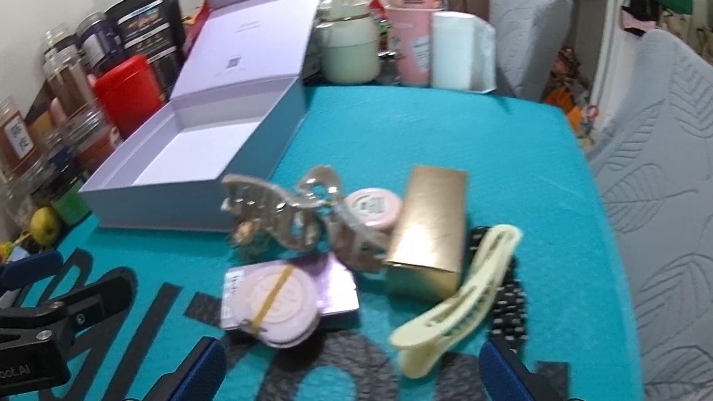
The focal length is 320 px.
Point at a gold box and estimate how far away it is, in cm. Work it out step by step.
Pixel: (432, 230)
Edge pixels: (396, 224), (465, 241)
Apparent size = √((465 − 396)² + (241 − 224)²) = 71 px
Real size ≈ 4.5 cm
Distance from the camera = focal length × real size / apparent size = 320 × 4.5 / 71 = 20.3 cm
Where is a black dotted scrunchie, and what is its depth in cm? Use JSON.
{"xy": [507, 302], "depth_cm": 16.9}
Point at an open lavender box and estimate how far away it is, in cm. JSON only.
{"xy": [194, 152], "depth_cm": 37.5}
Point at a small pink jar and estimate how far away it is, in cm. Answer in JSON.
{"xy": [373, 209], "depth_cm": 23.5}
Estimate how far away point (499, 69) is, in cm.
55.2
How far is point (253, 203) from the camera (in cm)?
21.6
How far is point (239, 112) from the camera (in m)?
0.410
